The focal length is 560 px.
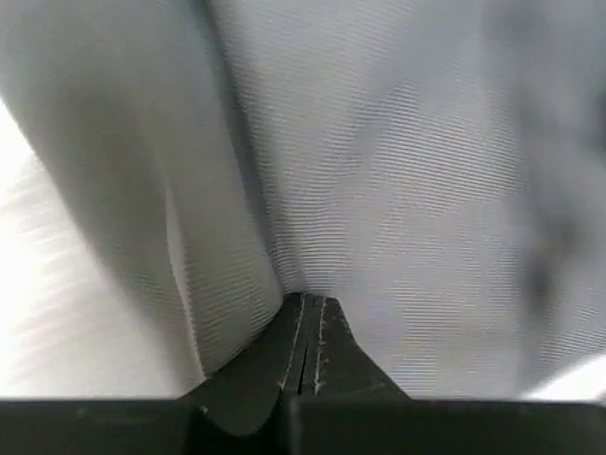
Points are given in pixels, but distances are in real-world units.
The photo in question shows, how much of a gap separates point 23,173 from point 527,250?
177 millimetres

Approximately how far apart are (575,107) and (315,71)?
10.5cm

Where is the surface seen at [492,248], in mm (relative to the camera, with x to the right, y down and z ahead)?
(72, 8, 207)

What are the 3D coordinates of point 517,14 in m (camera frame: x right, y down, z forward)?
(0.070, -0.070, 0.180)

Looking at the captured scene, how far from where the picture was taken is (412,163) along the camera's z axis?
0.606 ft

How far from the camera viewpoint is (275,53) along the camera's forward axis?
0.157 m

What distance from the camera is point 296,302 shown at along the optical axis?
0.136 metres

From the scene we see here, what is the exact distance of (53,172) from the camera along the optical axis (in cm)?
15.2

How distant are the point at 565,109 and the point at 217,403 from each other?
17.6 cm

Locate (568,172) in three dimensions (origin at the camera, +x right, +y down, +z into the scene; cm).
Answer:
(10.3, -2.1, 21.0)

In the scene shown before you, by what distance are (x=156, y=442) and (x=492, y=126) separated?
0.180 meters

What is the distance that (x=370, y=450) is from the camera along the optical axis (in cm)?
3.2

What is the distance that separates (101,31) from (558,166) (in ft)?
0.534

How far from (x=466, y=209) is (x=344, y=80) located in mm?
67

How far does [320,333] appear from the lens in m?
0.113

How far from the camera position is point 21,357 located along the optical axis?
0.171 metres

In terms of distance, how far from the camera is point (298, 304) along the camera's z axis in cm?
13.5

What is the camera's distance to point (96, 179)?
156 millimetres

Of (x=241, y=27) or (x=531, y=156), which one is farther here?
(x=531, y=156)

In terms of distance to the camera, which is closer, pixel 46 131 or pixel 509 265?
pixel 46 131
